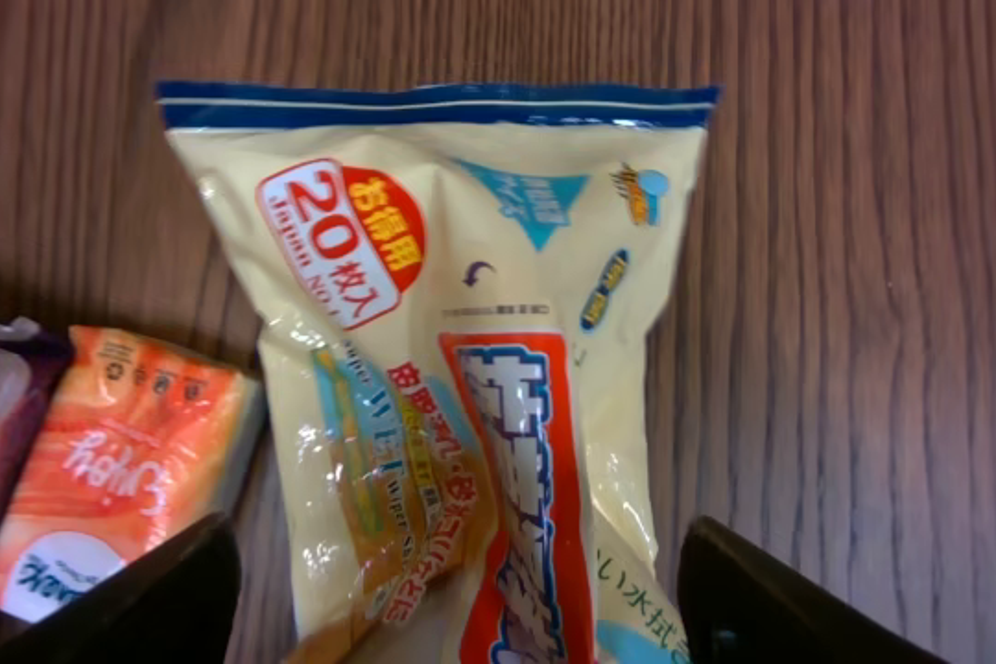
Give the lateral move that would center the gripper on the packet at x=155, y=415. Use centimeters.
left by 7.8
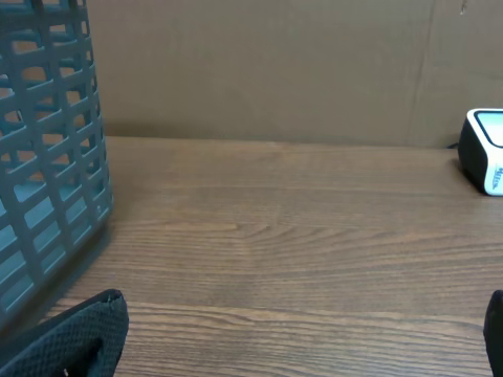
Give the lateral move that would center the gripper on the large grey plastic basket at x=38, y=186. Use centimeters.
left by 20.1
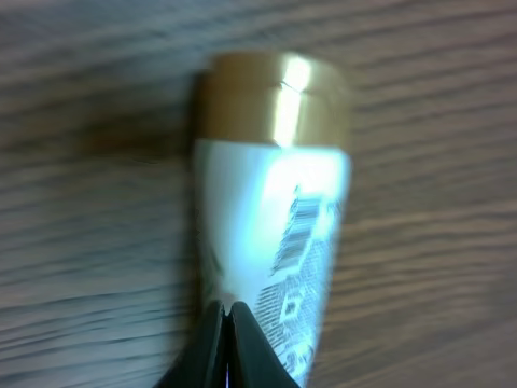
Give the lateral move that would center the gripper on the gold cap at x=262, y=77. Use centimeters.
right by 1.3
